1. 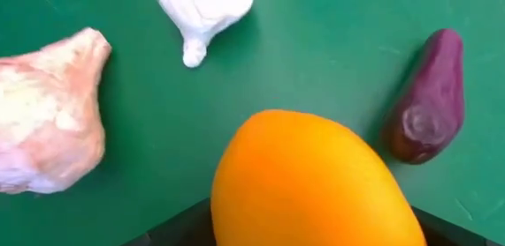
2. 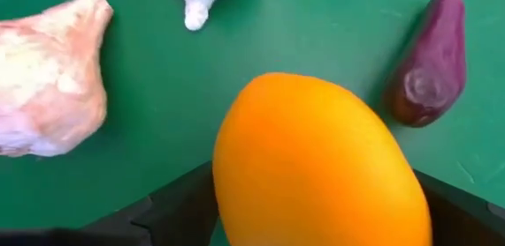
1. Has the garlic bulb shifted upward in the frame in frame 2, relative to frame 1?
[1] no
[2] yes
[2] yes
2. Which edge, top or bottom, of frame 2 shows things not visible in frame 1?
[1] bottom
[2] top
[1] bottom
